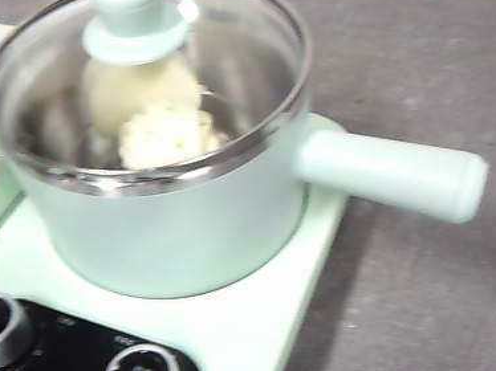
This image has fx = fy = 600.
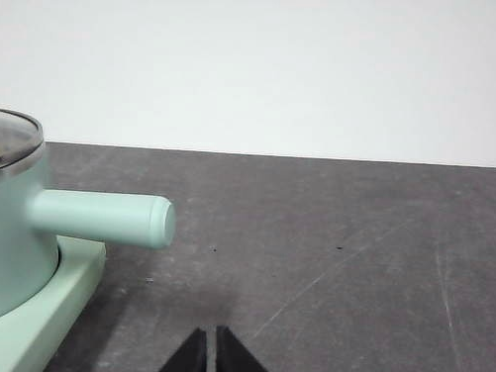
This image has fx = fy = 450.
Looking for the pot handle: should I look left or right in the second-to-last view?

right

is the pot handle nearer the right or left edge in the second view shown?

left

